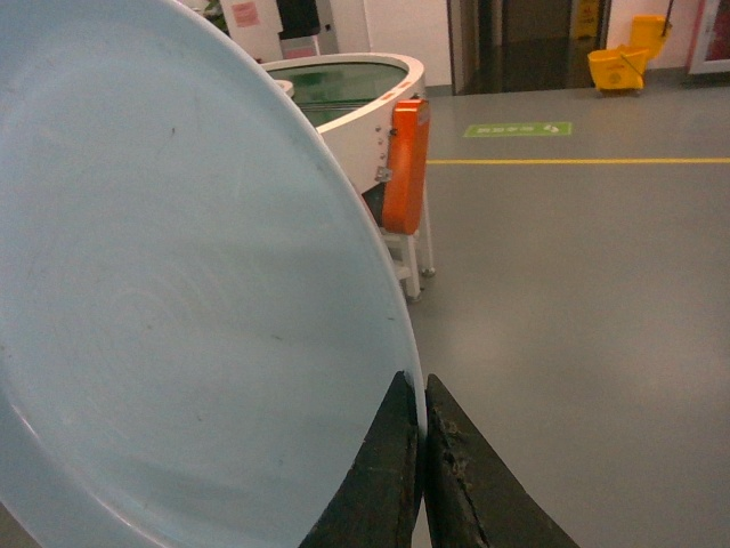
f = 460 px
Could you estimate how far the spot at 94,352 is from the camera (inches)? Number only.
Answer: 5.7
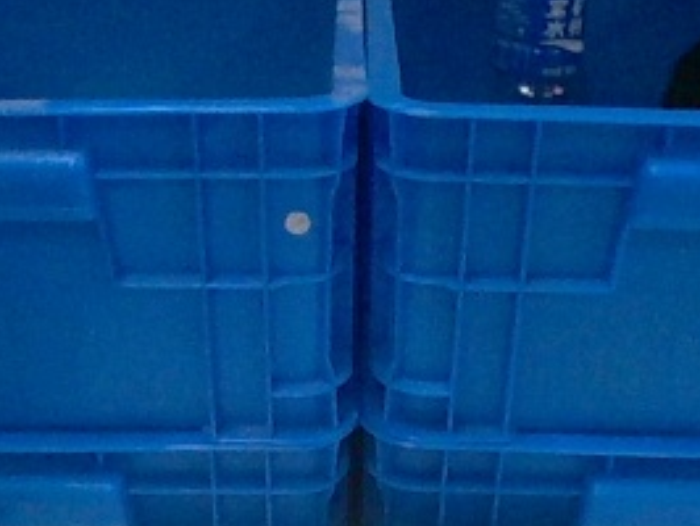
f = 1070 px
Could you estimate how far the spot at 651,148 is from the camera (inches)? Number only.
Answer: 16.7
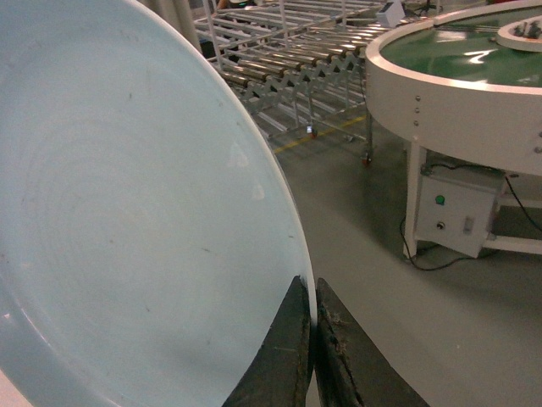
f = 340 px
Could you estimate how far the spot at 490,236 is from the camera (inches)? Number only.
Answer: 55.8
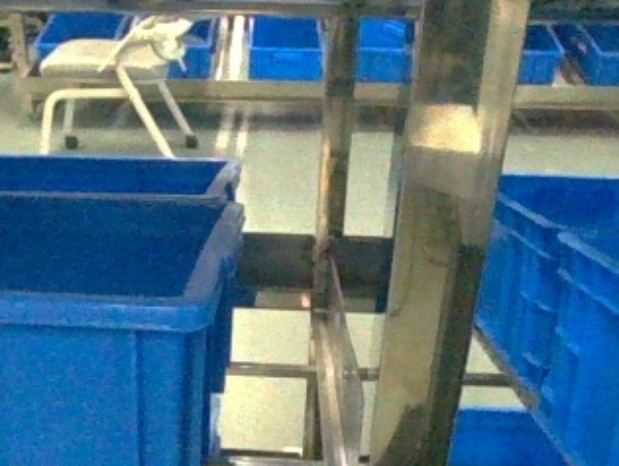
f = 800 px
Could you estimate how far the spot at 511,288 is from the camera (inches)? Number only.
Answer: 32.6
